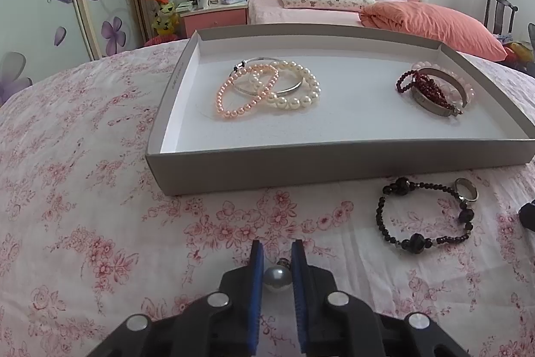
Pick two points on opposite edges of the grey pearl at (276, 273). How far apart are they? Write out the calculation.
Actual span ~ 1.2 cm
Edges: (275, 263), (278, 289)
Span in pixels = sqrt((278 - 275)**2 + (289 - 263)**2) = 26 px
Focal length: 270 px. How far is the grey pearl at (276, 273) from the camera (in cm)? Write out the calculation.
Depth = focal length * actual span / span in pixels = 270 * 1.2 / 26 = 12.5 cm
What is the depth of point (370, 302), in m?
0.11
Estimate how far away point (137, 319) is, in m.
0.06
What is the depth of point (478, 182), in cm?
16.1
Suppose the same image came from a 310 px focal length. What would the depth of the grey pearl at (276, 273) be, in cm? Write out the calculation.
Depth = focal length * actual span / span in pixels = 310 * 1.2 / 26 = 14.3 cm
